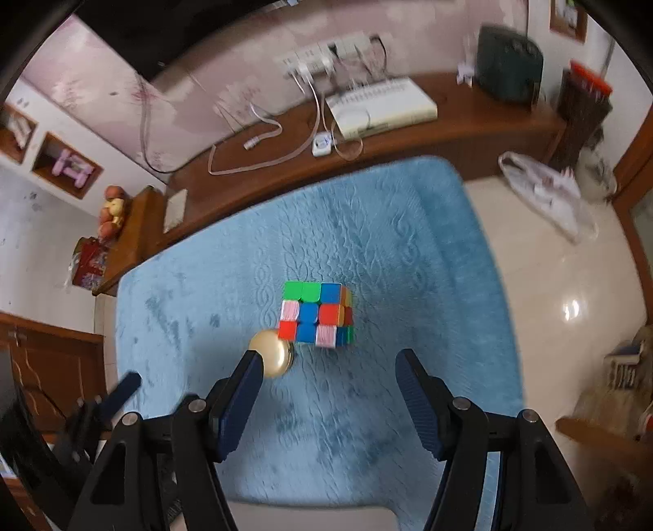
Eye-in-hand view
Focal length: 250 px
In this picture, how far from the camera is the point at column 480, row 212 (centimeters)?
86.8
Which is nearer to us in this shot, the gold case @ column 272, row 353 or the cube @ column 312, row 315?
cube
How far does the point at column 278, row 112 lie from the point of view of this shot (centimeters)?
81.9
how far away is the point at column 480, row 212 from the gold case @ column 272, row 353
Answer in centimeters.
98.8
